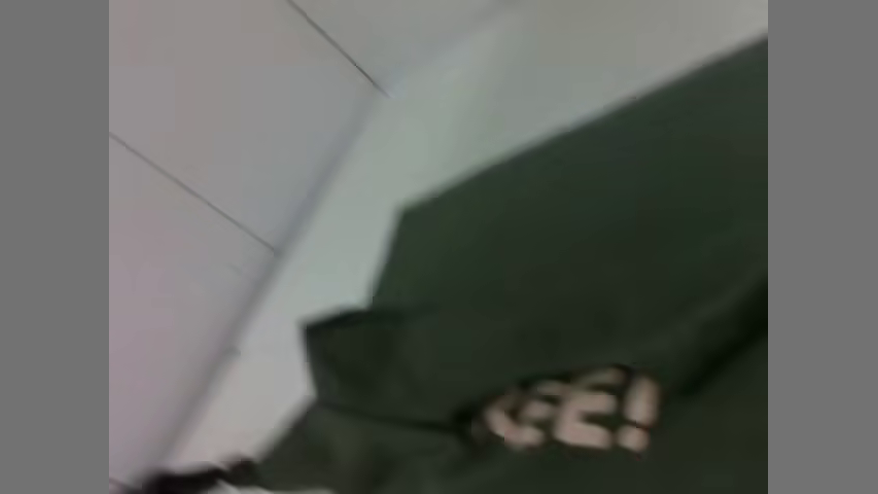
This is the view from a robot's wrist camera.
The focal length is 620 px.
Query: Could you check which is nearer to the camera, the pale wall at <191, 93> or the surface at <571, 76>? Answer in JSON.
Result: {"value": "surface at <571, 76>"}
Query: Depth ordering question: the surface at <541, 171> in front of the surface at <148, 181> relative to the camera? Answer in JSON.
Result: {"value": true}
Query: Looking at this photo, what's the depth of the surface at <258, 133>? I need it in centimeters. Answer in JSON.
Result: {"value_cm": 101}
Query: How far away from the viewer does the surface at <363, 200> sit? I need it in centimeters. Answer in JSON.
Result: {"value_cm": 95}
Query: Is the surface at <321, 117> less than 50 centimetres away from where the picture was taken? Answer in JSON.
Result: {"value": false}
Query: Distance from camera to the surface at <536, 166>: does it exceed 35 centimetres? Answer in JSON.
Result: {"value": true}
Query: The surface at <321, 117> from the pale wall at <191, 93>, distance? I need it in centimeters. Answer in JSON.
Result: {"value_cm": 23}
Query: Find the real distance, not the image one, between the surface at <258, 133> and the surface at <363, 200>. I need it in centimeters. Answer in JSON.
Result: {"value_cm": 22}
